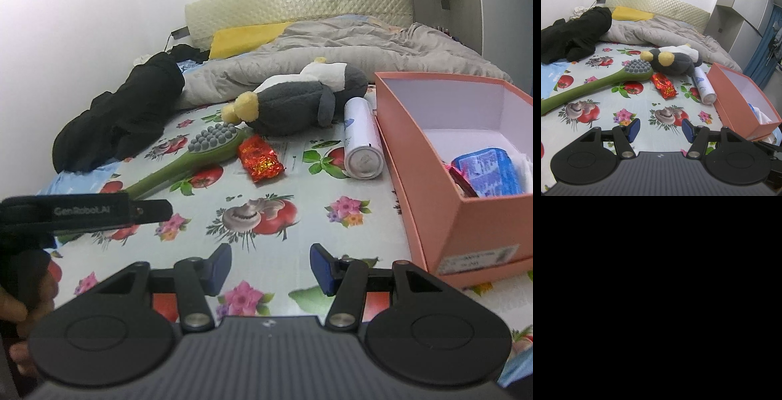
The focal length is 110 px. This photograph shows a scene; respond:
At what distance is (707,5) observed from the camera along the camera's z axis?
145.7 centimetres

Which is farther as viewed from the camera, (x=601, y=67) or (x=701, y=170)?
(x=601, y=67)

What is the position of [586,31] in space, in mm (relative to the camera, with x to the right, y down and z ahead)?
(-342, -291, 369)

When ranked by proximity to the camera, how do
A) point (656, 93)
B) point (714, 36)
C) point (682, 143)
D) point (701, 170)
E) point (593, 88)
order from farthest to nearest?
point (714, 36)
point (656, 93)
point (593, 88)
point (682, 143)
point (701, 170)

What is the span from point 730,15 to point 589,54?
7.871 ft

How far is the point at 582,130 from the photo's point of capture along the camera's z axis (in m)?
0.202

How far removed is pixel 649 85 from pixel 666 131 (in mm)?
177

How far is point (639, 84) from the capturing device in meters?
0.381

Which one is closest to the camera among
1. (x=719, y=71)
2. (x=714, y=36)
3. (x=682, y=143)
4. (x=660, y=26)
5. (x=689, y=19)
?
(x=682, y=143)

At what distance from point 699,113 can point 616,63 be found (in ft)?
1.216

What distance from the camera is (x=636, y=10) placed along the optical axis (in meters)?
1.364

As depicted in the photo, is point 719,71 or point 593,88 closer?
point 593,88

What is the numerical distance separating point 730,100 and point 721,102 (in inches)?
1.81

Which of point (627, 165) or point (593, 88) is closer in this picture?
point (627, 165)

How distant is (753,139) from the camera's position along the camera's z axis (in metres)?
0.272

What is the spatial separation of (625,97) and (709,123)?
0.897 ft

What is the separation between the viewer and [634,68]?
365 millimetres

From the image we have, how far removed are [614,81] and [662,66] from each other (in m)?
0.180

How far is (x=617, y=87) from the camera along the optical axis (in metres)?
0.339

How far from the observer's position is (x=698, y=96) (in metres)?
0.427

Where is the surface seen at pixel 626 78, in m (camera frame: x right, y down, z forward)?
(-0.110, -0.053, 0.350)

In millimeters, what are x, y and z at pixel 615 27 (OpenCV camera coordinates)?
(-300, -438, 596)

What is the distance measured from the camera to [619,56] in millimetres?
473
